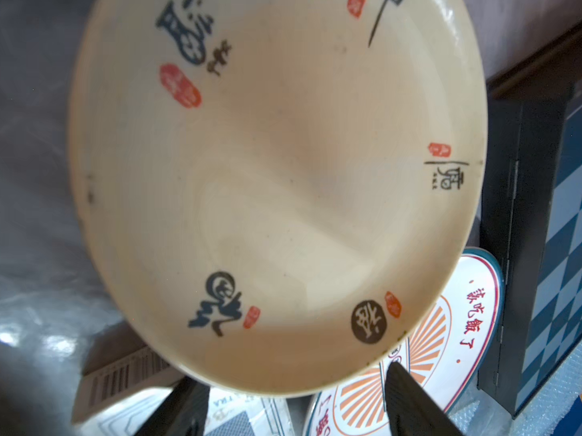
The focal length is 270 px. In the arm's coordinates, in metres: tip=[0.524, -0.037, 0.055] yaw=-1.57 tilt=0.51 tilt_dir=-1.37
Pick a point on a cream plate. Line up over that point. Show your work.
Cream plate: pixel (213, 83)
Going straight down, the gripper lands at: (299, 378)
Gap right in the picture ≈ -0.015 m
Gap up in the picture ≈ 0.089 m
Picture right, in the arm's axes = (cos(yaw), sin(yaw)) = (cos(-1.57), sin(-1.57)) = (0.001, -1.000)
Picture up, in the arm's axes = (-sin(yaw), cos(yaw)) = (1.000, 0.001)
Move = gap right × picture right + gap up × picture up = -0.015 × (0.001, -1.000) + 0.089 × (1.000, 0.001) = (0.089, 0.015) m
New position = tip + move = (0.524, -0.037) + (0.089, 0.015) = (0.613, -0.022) m
Distance to move = √(0.089² + 0.015²) = 0.090 m
Already lined up (within 0.02 m)? 0.090 ≥ 0.02, so no
